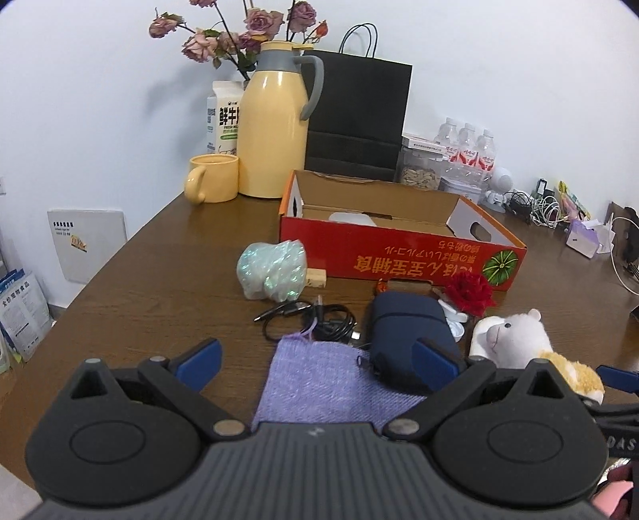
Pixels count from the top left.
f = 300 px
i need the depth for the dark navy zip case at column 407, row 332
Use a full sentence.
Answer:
The camera sees the dark navy zip case at column 407, row 332 at a depth of 0.214 m.
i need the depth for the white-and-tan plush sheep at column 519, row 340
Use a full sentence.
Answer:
The camera sees the white-and-tan plush sheep at column 519, row 340 at a depth of 0.208 m.
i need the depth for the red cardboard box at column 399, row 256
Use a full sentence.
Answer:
The camera sees the red cardboard box at column 399, row 256 at a depth of 0.331 m.
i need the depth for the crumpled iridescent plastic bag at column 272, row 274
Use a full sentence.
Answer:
The camera sees the crumpled iridescent plastic bag at column 272, row 274 at a depth of 0.267 m.
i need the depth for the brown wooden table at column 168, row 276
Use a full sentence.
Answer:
The camera sees the brown wooden table at column 168, row 276 at a depth of 0.314 m.
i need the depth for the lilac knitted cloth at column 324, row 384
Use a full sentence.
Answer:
The camera sees the lilac knitted cloth at column 324, row 384 at a depth of 0.189 m.
